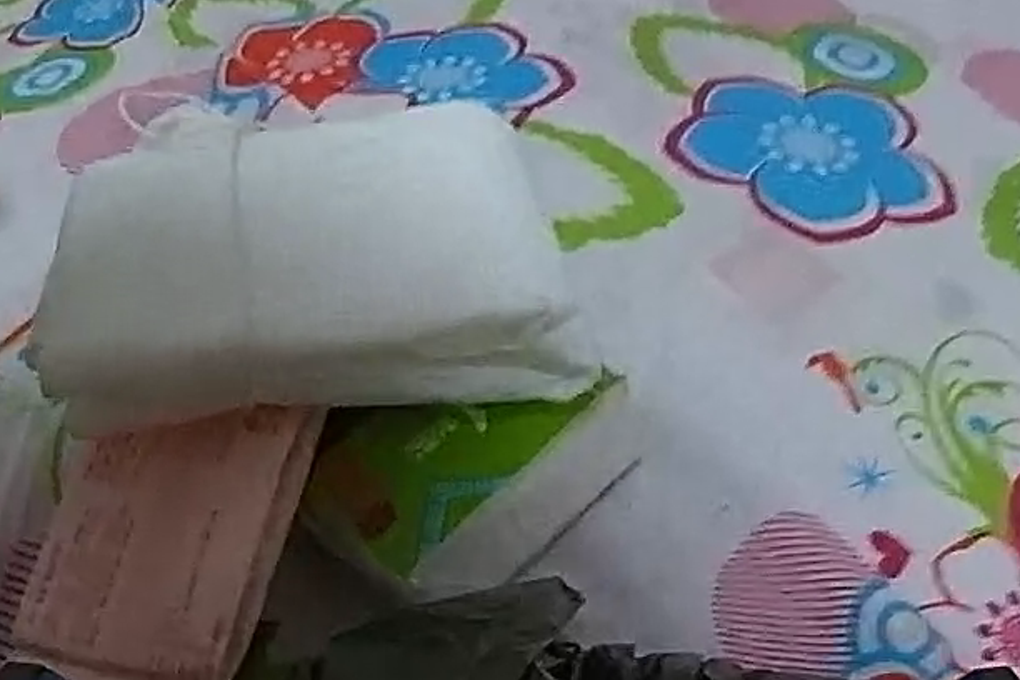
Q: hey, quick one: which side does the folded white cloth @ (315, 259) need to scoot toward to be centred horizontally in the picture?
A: right
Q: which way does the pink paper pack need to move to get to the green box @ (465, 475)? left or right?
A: right
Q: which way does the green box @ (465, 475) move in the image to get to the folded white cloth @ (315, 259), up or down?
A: up
